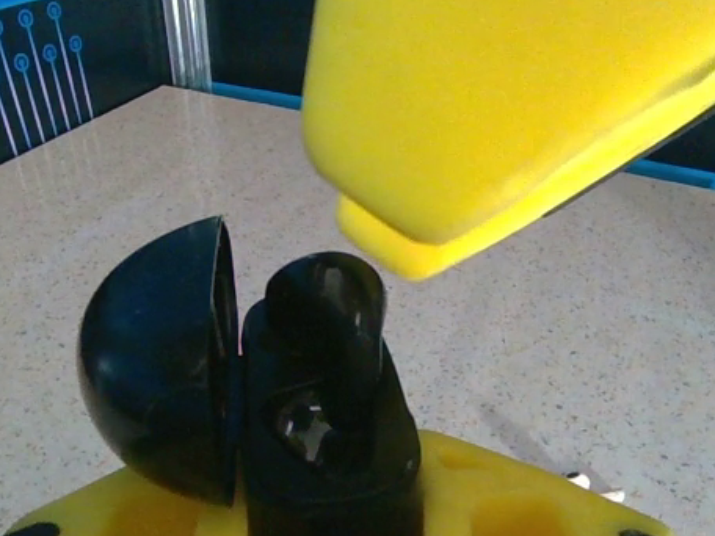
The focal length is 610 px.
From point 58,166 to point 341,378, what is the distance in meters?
0.601

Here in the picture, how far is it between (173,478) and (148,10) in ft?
2.581

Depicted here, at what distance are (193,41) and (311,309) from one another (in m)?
0.790

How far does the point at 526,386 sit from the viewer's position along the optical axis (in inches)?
14.82

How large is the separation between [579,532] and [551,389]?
330 millimetres

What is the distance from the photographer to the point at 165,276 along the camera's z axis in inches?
2.73

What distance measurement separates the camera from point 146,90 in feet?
2.503

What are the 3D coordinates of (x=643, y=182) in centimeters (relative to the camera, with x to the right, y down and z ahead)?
(27.7, -8.3, 59.9)

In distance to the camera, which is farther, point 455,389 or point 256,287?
point 256,287

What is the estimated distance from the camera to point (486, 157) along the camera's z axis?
0.042 m

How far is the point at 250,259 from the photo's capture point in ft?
1.548

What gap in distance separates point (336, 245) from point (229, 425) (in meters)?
0.424

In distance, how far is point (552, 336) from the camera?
16.30 inches

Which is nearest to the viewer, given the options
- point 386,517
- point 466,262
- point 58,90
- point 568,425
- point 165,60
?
point 386,517

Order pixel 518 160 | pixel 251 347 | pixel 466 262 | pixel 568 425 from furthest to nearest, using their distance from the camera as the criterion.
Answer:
pixel 466 262 > pixel 568 425 > pixel 251 347 > pixel 518 160

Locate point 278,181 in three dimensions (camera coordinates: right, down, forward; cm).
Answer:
(-7.6, -8.3, 57.7)

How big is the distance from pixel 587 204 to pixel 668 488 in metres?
0.297

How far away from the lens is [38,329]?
0.398 metres

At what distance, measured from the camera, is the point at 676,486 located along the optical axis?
32.3cm

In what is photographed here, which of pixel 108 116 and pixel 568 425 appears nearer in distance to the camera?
pixel 568 425

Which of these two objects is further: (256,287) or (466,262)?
(466,262)

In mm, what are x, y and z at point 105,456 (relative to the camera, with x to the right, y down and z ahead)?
(-134, 100, 321)

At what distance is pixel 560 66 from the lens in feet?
0.122
